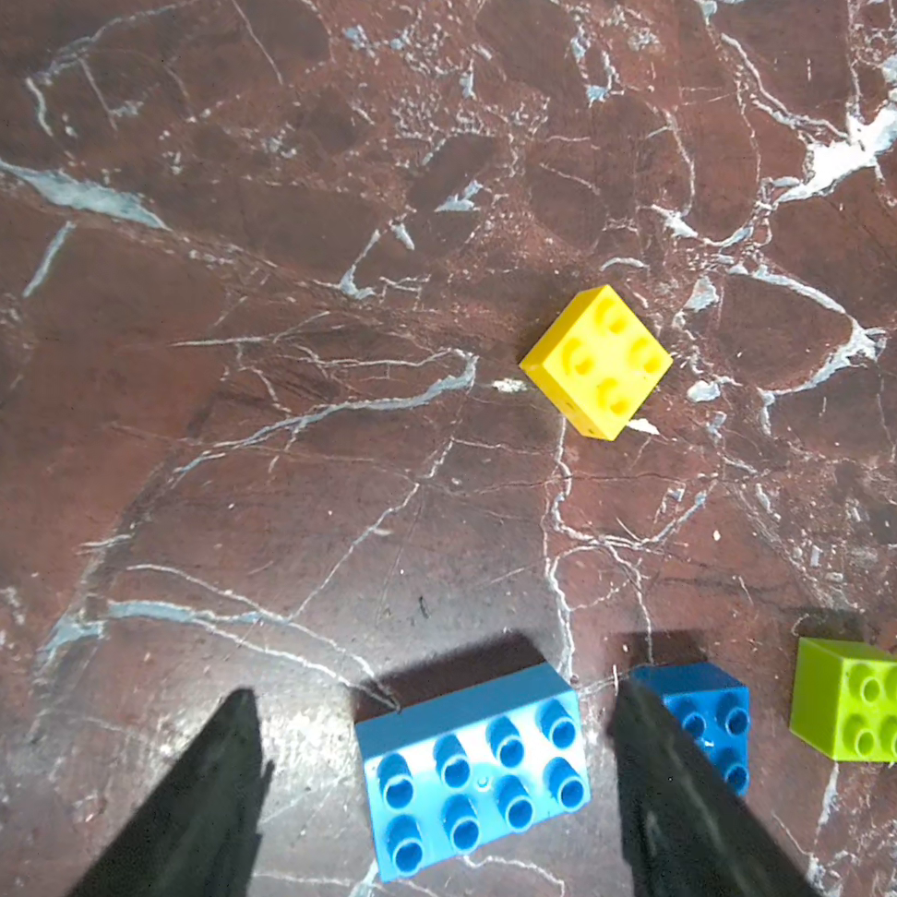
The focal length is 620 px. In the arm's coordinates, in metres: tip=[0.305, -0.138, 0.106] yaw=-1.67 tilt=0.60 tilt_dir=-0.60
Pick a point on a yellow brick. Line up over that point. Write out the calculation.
Yellow brick: at (596, 361)
Where the gripper would land: (339, 559)
Error right in the image ≈ 0.071 m
Error up in the image ≈ 0.054 m
Image right, in the arm's axes = (cos(yaw), sin(yaw)) = (cos(-1.67), sin(-1.67)) = (-0.099, -0.995)
Image up, in the arm's axes = (-sin(yaw), cos(yaw)) = (0.995, -0.099)
Move = error right × image right + error up × image up = 0.071 × (-0.099, -0.995) + 0.054 × (0.995, -0.099) = (0.047, -0.076) m
Goal = tip + move = (0.305, -0.138) + (0.047, -0.076) = (0.352, -0.214) m
Length of the move = √(0.047² + (-0.076)²) = 0.089 m
Lined up before the move (within 0.02 m)? 0.089 ≥ 0.02, so no
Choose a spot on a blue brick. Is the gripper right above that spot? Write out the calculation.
Blue brick: at (479, 758)
Where the gripper would land: (339, 559)
Error right in the image ≈ 0.036 m
Error up in the image ≈ -0.049 m
Image right, in the arm's axes = (cos(yaw), sin(yaw)) = (cos(-1.67), sin(-1.67)) = (-0.099, -0.995)
Image up, in the arm's axes = (-sin(yaw), cos(yaw)) = (0.995, -0.099)
Move = error right × image right + error up × image up = 0.036 × (-0.099, -0.995) + (-0.049) × (0.995, -0.099) = (-0.052, -0.031) m
Goal = tip + move = (0.305, -0.138) + (-0.052, -0.031) = (0.253, -0.169) m
Length of the move = √((-0.052)² + (-0.031)²) = 0.061 m
Lined up (within 0.02 m)? 0.061 ≥ 0.02, so no
